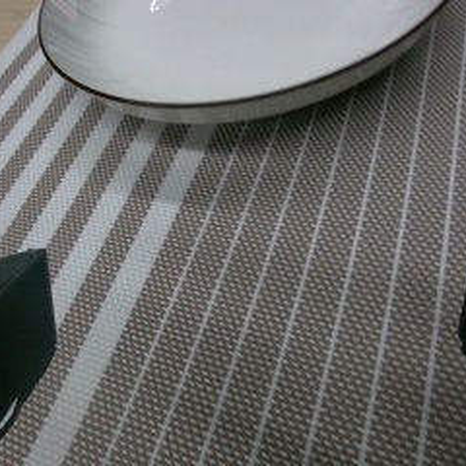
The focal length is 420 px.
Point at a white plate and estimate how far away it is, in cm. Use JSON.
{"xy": [183, 61], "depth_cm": 20.3}
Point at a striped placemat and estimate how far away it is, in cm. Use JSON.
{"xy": [261, 243], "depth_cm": 14.2}
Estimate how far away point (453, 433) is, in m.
0.104
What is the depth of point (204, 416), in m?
0.118
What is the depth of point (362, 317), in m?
0.123
